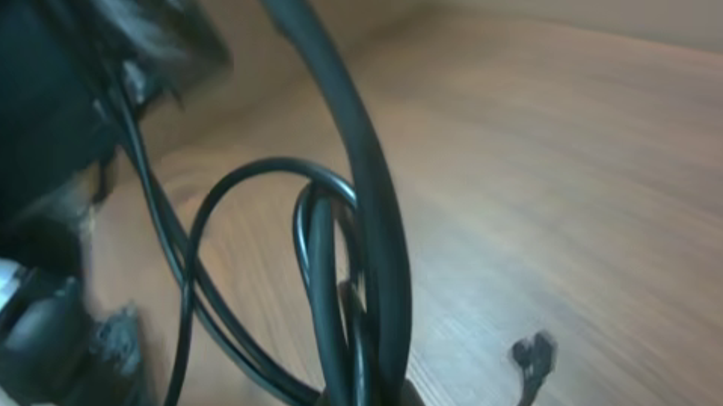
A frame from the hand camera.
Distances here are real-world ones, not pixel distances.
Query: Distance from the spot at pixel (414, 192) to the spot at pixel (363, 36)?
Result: about 21.2 in
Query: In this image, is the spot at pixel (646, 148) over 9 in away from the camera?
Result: yes
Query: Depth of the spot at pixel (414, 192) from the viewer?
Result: about 22.8 in
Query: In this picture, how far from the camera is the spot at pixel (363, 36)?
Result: about 39.6 in
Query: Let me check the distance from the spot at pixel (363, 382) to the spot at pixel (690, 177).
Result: about 19.2 in
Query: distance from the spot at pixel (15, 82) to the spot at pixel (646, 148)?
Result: about 21.0 in
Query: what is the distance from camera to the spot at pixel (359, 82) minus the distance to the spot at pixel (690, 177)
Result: about 16.0 in
